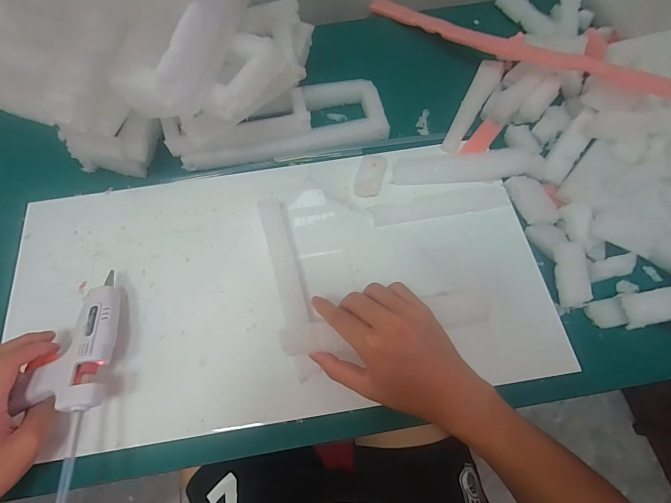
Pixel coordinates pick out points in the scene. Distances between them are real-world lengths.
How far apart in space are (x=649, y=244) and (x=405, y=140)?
294 millimetres

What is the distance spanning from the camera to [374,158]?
1.414 feet

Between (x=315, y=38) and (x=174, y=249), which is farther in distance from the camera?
(x=315, y=38)

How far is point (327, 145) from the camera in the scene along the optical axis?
0.453m

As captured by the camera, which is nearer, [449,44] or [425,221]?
[425,221]

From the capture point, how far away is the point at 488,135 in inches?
18.14

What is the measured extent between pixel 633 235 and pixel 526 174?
0.127 meters

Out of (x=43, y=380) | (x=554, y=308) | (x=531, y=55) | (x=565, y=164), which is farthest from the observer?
(x=531, y=55)

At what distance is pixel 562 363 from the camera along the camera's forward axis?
1.163 feet

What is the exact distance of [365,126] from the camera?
1.494 ft

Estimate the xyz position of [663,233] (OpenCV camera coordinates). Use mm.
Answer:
(347, -18, 376)

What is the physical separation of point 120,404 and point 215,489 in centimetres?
22.6

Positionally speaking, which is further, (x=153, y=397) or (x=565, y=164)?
(x=565, y=164)

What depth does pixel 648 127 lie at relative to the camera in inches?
15.97

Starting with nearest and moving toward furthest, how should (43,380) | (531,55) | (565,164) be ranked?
(43,380), (565,164), (531,55)

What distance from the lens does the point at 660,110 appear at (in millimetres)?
417

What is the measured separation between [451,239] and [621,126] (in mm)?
237

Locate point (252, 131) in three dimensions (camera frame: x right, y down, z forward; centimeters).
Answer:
(-10.7, -15.4, 43.3)

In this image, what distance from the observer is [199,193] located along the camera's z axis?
0.426m

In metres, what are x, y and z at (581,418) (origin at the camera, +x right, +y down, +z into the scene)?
(0.730, 0.501, 1.038)

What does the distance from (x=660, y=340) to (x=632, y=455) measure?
0.940 m

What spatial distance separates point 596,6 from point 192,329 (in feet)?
2.398

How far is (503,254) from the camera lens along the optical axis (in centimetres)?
40.4
